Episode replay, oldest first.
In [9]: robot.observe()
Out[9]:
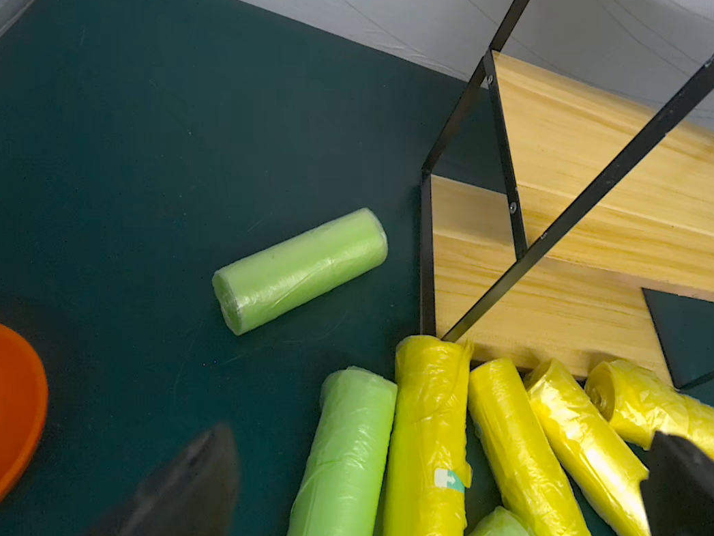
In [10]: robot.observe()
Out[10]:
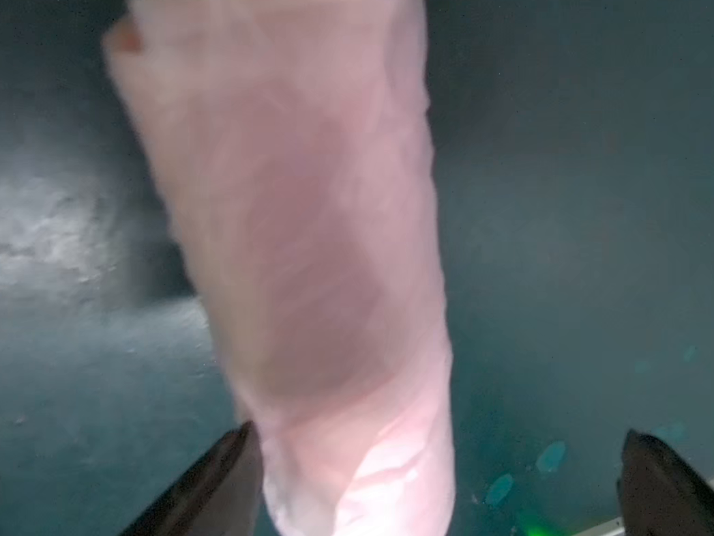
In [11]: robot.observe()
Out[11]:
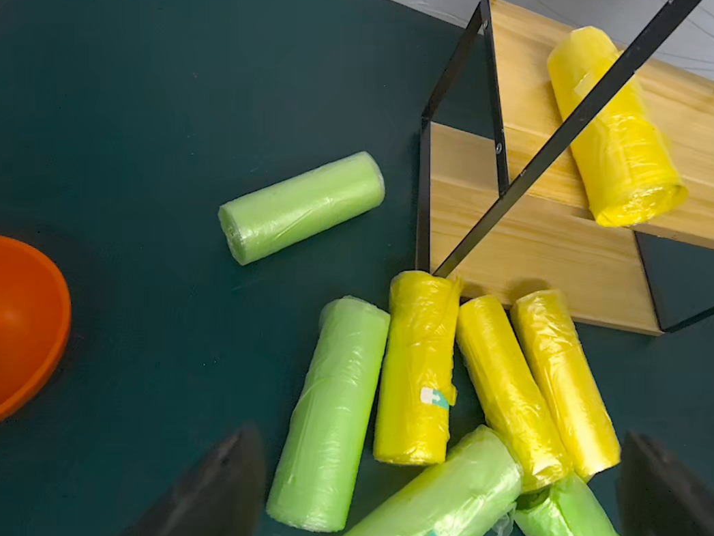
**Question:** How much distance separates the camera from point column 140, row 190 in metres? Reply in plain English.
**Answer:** Maybe 0.416 metres.

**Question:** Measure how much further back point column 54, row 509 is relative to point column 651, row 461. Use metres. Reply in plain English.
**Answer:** About 0.248 metres.

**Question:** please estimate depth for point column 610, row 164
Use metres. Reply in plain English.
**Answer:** The camera is 0.257 metres from point column 610, row 164.

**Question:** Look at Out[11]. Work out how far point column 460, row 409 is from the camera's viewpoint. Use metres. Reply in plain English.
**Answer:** Around 0.395 metres.

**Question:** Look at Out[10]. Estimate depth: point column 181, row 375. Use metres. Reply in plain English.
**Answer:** It's roughly 0.138 metres from the lens.

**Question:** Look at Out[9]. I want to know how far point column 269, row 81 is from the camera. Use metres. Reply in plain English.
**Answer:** Close to 0.526 metres.

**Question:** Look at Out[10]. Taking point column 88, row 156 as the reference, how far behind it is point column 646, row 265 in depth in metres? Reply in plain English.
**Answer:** About 0.068 metres.

